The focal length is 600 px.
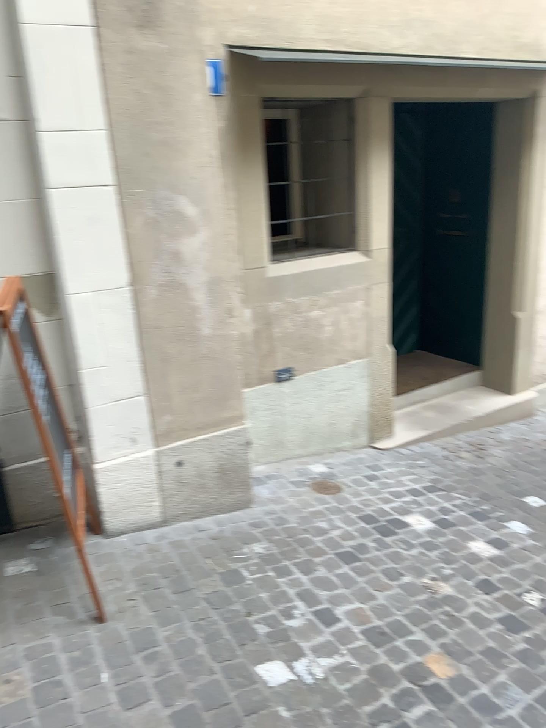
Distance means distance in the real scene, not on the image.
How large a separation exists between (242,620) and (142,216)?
5.34 ft

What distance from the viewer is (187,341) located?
273 centimetres

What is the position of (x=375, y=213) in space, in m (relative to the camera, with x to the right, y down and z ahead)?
(0.63, -0.87, 3.69)

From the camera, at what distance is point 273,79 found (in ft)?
10.3

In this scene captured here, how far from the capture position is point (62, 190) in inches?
91.5

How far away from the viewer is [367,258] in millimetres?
3686

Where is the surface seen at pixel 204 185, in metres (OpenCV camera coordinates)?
(-0.32, -0.81, 2.85)

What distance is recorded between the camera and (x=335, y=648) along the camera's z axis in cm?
213

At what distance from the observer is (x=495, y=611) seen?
2.40m

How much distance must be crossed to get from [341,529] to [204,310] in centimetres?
123

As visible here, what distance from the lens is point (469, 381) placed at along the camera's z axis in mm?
4785

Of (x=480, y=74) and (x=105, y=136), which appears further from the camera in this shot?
(x=480, y=74)

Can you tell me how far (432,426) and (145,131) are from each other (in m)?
2.85

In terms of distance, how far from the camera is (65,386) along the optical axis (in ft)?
8.50

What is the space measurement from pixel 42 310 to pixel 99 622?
126cm

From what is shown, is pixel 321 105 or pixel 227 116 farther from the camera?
pixel 321 105

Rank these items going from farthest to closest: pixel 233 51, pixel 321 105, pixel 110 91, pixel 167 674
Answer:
pixel 321 105, pixel 233 51, pixel 110 91, pixel 167 674

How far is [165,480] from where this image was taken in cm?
280

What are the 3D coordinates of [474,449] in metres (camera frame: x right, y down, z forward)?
(1.35, 0.62, 4.01)

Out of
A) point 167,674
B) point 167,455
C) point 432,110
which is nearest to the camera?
point 167,674

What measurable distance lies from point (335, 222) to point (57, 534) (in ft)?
7.58

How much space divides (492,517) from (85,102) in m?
2.72

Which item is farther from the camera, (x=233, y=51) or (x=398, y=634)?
(x=233, y=51)
